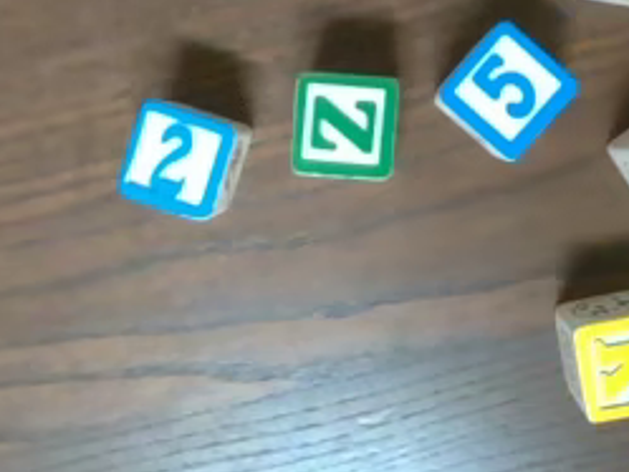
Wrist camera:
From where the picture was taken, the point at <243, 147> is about 26.4 cm away.
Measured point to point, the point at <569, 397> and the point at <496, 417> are 2.6 cm apart.
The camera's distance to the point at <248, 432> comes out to 28.7 cm.
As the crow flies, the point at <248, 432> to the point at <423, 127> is 12.1 cm.
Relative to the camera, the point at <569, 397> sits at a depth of 27.6 cm.
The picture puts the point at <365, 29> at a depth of 26.6 cm.
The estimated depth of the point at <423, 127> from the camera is 26.8 cm.
